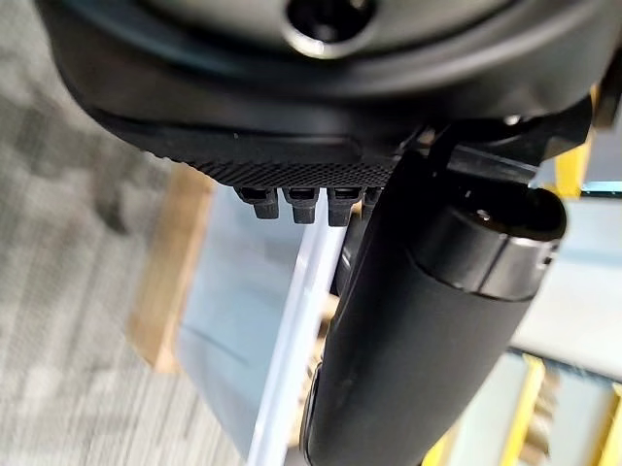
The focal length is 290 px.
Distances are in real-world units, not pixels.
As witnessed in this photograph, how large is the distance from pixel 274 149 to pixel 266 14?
26mm

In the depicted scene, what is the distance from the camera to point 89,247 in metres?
0.514

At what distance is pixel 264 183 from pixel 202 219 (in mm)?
400

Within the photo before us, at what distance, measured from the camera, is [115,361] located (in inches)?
22.58

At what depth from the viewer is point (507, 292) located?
0.058 m

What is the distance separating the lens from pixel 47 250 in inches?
18.71

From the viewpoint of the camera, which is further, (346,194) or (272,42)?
(346,194)

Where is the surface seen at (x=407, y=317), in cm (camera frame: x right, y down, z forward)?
(1.7, 1.6, 6.2)

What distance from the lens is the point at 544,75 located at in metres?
0.043

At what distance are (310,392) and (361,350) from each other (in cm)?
3.5

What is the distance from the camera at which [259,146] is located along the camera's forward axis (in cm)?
6.1

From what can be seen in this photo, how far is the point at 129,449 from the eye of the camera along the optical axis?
62.4 centimetres

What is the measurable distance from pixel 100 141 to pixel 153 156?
0.080 metres

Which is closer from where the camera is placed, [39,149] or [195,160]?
[195,160]

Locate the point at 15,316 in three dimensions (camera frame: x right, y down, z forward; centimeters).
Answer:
(-49.6, 11.5, 46.0)

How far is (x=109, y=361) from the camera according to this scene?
566mm

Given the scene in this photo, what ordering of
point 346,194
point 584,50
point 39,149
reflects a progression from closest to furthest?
point 584,50 < point 346,194 < point 39,149

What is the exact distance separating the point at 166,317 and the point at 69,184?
27.1 cm

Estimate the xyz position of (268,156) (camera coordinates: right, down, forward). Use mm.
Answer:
(-13, -20, 66)

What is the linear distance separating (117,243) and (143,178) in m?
0.129

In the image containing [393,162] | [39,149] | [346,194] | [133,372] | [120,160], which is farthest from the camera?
[133,372]

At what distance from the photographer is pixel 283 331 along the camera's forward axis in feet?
0.913
